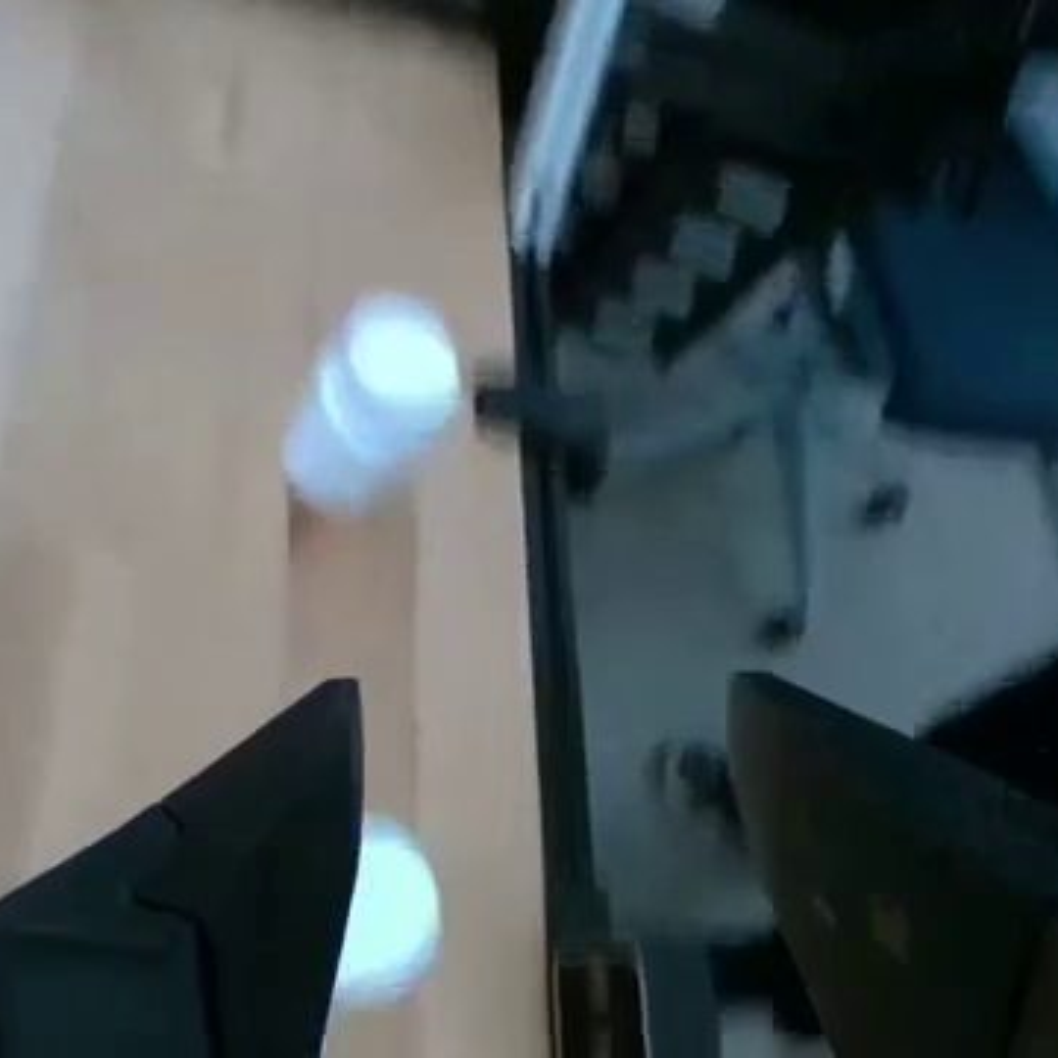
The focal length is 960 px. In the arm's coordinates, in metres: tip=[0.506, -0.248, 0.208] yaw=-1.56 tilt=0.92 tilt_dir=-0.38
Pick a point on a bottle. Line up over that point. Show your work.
Bottle: pixel (380, 401)
Going straight down, the gripper lands at: (176, 900)
Offset right in the image ≈ 0.027 m
Offset up in the image ≈ 0.133 m
Image right, in the arm's axes = (cos(yaw), sin(yaw)) = (cos(-1.56), sin(-1.56)) = (0.011, -1.000)
Image up, in the arm's axes = (-sin(yaw), cos(yaw)) = (1.000, 0.011)
Move = offset right × image right + offset up × image up = 0.027 × (0.011, -1.000) + 0.133 × (1.000, 0.011) = (0.133, -0.026) m
Target = tip + move = (0.506, -0.248) + (0.133, -0.026) = (0.639, -0.274) m
Length of the move = √(0.133² + (-0.026)²) = 0.136 m
Lined up before moving (within 0.02 m)? 0.136 ≥ 0.02, so no
